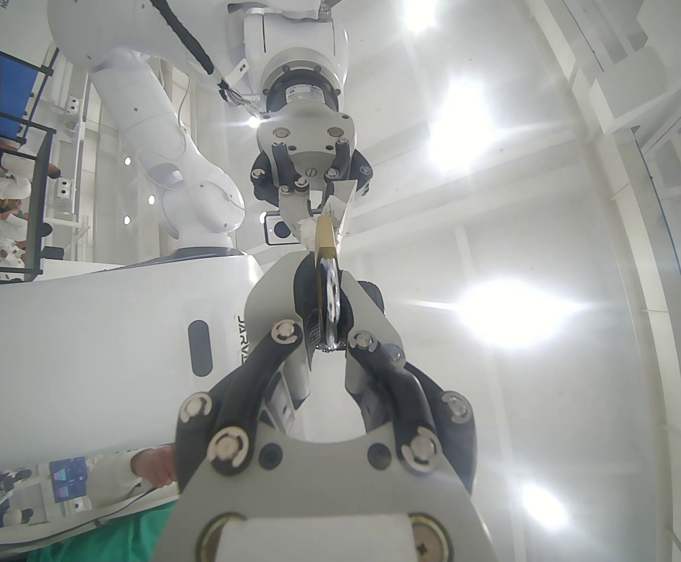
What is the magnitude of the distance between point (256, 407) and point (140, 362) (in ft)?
1.05

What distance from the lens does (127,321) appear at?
302 mm

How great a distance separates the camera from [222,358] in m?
0.34

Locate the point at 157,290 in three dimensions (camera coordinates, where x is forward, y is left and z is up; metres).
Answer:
(0.324, 0.225, -0.013)

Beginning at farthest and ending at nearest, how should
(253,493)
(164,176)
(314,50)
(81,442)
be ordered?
(164,176) → (81,442) → (314,50) → (253,493)

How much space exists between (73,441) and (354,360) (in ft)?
1.25

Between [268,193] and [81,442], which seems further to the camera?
[81,442]

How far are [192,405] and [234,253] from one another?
39.5 cm

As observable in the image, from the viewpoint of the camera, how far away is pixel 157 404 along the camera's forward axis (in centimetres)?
29.9

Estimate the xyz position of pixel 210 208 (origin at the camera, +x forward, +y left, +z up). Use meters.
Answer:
(0.433, 0.206, 0.125)

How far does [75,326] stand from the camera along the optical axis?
27.6 cm

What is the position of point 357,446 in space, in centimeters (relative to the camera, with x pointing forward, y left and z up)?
(6.3, -0.7, -4.2)

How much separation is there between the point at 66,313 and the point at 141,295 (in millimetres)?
78

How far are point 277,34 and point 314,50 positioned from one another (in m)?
0.04

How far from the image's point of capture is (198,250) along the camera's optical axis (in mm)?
419

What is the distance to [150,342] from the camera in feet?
1.01

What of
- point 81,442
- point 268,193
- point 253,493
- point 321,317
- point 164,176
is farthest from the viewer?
point 164,176

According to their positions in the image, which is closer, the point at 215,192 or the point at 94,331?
the point at 94,331

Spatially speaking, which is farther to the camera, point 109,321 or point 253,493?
point 109,321

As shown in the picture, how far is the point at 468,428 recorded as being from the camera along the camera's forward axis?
0.06 m

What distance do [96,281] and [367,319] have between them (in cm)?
37.8

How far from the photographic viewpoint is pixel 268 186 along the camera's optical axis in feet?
0.59

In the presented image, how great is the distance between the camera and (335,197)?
0.522ft
